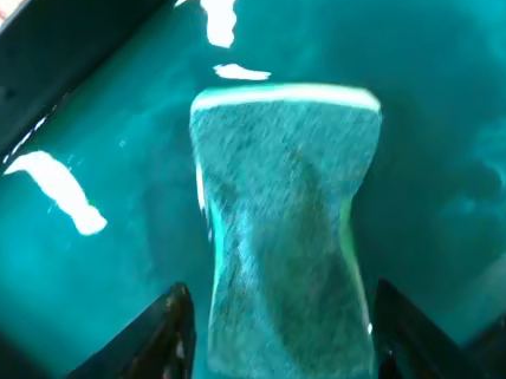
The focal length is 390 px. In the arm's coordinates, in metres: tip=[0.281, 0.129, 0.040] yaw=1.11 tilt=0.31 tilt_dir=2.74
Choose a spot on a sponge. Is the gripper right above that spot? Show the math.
Sponge: pixel (284, 190)
Going straight down, the gripper lands at: (283, 265)
Error right in the image ≈ 0.000 m
Error up in the image ≈ 0.023 m
Image right, in the arm's axes = (cos(yaw), sin(yaw)) = (cos(1.11), sin(1.11)) = (0.445, 0.896)
Image up, in the arm's axes = (-sin(yaw), cos(yaw)) = (-0.896, 0.445)
Move = error right × image right + error up × image up = 0.000 × (0.445, 0.896) + 0.023 × (-0.896, 0.445) = (-0.021, 0.010) m
Goal = tip + move = (0.281, 0.129) + (-0.021, 0.010) = (0.260, 0.139) m
Distance to move = √((-0.021)² + 0.010²) = 0.023 m
Lined up (within 0.02 m)? 0.023 ≥ 0.02, so no
